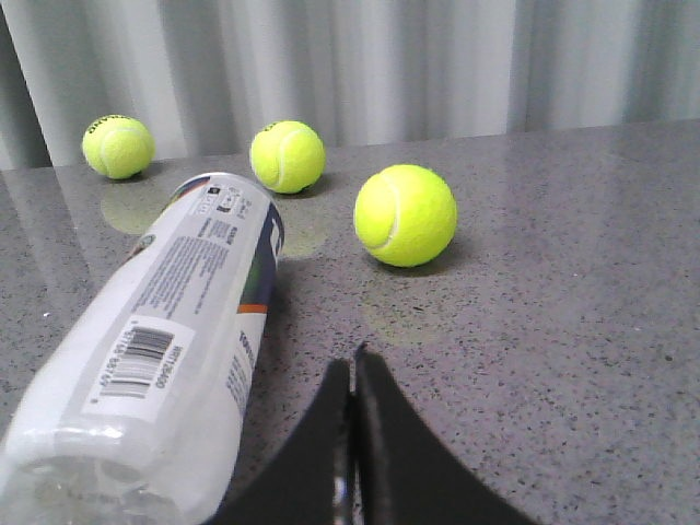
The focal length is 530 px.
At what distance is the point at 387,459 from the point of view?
0.075 m

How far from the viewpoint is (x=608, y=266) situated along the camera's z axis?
13.07 inches

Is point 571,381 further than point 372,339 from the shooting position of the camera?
No

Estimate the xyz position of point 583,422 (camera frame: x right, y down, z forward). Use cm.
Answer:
(9.2, 6.9, 21.7)

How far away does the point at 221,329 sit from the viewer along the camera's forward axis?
200 mm

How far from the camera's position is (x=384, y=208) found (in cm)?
32.3

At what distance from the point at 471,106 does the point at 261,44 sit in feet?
0.839

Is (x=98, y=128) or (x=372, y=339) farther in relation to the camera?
(x=98, y=128)

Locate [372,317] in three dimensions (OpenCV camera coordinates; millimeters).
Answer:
(10, 37, 300)

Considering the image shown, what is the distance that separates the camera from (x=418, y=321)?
294 mm

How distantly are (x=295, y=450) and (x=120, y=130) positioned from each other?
0.542 meters

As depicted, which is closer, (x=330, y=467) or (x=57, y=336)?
(x=330, y=467)

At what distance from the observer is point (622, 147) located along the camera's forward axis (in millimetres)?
560

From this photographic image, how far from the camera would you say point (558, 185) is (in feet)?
1.536

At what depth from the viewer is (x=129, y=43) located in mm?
604

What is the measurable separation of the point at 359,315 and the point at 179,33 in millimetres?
456

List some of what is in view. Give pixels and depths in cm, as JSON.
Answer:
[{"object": "tennis can", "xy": [175, 329], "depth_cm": 18.6}]

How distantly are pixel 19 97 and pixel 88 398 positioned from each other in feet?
2.008
